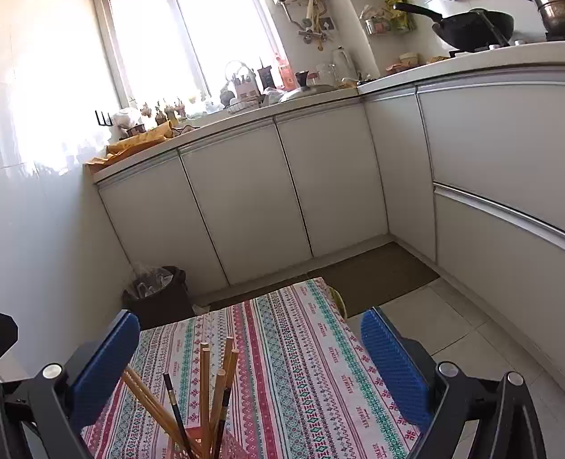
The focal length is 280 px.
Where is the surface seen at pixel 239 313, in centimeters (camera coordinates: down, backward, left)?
(20.3, -64.5, 10.1)

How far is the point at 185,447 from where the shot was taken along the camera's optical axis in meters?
0.25

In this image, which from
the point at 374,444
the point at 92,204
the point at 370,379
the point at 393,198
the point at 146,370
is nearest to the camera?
the point at 374,444

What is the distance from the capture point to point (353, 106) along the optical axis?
1.11m

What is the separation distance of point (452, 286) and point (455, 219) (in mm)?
318

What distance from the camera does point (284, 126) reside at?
3.568 ft

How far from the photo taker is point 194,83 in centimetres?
156.1

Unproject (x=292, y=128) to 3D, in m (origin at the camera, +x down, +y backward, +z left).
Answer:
(-0.416, -1.096, -0.049)

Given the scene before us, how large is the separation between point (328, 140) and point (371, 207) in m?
0.38

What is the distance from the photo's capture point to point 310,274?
51.43 inches

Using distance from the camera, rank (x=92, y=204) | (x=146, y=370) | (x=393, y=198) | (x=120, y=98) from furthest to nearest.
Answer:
(x=120, y=98) > (x=393, y=198) > (x=92, y=204) > (x=146, y=370)

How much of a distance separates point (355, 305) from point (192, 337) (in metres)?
0.68

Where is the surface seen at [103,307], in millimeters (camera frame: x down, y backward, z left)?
(284, -824, 642)

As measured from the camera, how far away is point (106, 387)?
0.225 feet

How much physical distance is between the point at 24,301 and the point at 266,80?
1.61 metres

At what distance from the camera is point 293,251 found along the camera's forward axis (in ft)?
4.18

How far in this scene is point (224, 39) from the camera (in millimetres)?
1494

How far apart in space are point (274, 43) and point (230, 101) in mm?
524

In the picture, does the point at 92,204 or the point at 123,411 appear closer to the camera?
the point at 123,411

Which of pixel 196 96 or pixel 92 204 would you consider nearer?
pixel 92 204

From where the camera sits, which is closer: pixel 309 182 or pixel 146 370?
pixel 146 370

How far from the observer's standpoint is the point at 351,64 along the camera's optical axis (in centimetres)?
142.1

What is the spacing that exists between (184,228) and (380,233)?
93.3 centimetres
